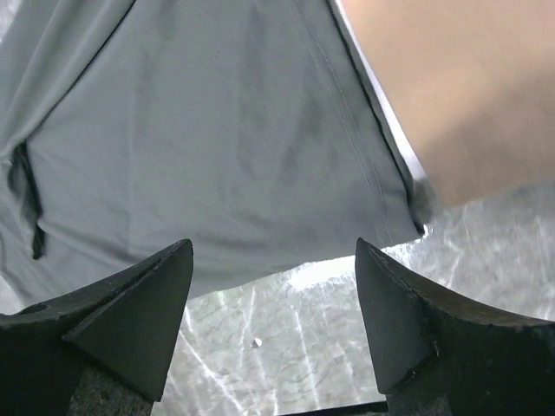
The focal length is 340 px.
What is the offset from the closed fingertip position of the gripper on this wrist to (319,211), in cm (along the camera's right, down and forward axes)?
(2.9, -1.5, 8.0)

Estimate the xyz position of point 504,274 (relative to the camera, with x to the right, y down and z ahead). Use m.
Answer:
(0.120, 0.037, 0.185)

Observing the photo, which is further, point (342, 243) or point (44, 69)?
point (44, 69)

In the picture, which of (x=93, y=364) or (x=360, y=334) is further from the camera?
(x=360, y=334)

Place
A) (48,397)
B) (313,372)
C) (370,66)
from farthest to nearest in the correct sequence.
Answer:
1. (313,372)
2. (370,66)
3. (48,397)

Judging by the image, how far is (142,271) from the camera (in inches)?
4.10

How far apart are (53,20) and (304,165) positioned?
0.28 metres

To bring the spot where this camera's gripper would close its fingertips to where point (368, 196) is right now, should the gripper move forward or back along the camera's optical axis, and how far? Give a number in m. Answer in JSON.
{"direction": "forward", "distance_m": 0.061}

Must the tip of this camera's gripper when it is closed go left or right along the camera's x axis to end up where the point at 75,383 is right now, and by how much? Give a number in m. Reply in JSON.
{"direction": "left", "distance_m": 0.037}

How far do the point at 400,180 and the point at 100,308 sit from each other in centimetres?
16.7

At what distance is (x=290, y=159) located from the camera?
229 millimetres

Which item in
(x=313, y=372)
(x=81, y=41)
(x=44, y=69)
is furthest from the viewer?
(x=44, y=69)

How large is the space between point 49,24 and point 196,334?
0.32 m

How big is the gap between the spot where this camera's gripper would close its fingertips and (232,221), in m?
0.13

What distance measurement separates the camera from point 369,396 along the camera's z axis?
0.26 m

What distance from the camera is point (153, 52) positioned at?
260 millimetres

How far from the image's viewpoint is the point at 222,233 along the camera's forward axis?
279 mm

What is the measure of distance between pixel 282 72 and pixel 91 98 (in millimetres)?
201

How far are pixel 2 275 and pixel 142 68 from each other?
487mm

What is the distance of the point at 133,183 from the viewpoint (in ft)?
1.03

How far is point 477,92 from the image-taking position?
0.12m

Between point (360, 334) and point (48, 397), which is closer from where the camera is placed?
point (48, 397)

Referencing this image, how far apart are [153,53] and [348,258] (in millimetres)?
212

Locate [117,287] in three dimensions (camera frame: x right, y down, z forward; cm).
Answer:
(-4.5, 2.2, 9.1)

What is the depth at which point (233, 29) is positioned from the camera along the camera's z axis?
0.727 feet

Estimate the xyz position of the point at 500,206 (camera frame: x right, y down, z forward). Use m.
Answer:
(0.113, 0.000, 0.177)

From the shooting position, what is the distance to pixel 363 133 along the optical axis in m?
0.20
